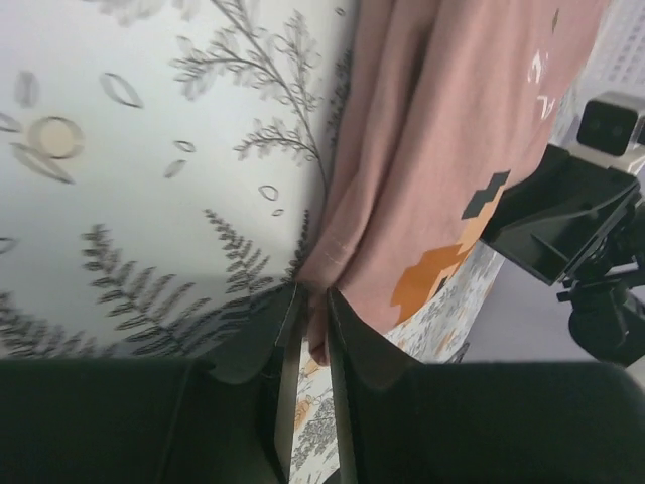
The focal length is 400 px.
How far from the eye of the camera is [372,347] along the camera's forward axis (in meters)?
0.086

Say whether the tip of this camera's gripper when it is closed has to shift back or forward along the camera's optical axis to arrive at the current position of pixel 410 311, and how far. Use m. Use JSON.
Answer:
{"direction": "forward", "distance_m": 0.035}

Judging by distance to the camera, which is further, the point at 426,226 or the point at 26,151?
the point at 426,226

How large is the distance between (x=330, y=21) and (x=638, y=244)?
1.251 feet

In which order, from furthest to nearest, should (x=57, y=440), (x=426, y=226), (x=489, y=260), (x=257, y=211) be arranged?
(x=489, y=260), (x=426, y=226), (x=257, y=211), (x=57, y=440)

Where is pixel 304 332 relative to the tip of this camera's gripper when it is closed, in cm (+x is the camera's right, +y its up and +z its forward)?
(-0.3, -1.7, 0.9)

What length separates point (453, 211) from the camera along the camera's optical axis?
0.497ft

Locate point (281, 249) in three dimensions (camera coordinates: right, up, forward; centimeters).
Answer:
(-1.1, -0.1, 13.4)

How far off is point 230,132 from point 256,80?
0.56 inches

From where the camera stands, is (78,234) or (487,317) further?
(487,317)

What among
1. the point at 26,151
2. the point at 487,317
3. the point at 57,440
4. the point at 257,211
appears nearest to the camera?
the point at 57,440

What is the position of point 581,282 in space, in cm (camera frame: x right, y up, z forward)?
(26.7, -3.7, 39.2)

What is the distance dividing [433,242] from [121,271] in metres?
0.113

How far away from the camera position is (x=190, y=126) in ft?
0.284

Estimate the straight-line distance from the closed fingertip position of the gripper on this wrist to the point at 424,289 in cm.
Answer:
6.0

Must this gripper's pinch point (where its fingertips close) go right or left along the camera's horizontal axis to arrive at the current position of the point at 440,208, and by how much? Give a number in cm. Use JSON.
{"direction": "right", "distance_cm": 4.7}

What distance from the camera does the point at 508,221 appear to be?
31.3 cm

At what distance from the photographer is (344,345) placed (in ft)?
0.289

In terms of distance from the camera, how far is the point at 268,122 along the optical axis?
0.104 metres

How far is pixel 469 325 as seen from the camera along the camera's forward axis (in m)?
0.685

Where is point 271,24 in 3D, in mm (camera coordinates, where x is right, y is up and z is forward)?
(-10, 52, 92)

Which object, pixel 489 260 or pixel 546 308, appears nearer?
pixel 489 260

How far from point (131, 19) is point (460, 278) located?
1.344 ft

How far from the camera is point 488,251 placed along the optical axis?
0.501m

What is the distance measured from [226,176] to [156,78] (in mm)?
30

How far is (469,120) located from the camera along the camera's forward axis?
125mm

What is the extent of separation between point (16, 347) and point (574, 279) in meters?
0.448
